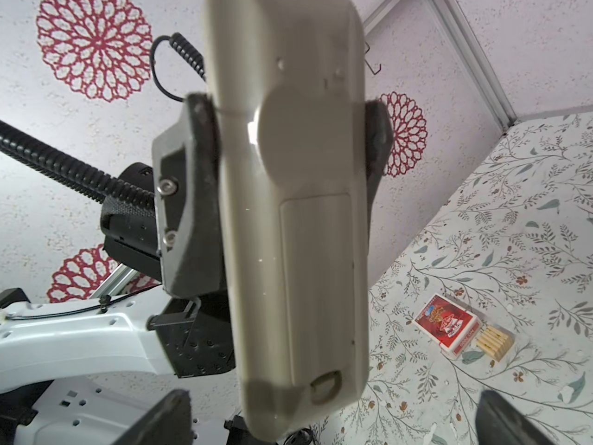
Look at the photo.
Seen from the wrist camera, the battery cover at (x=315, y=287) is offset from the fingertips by 0.5 centimetres left.
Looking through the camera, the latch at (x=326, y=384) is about 10.6 centimetres away.
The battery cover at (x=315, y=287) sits 9.8 centimetres from the camera.
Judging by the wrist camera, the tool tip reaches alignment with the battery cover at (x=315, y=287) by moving up.
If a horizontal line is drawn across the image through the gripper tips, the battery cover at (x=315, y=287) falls above it.
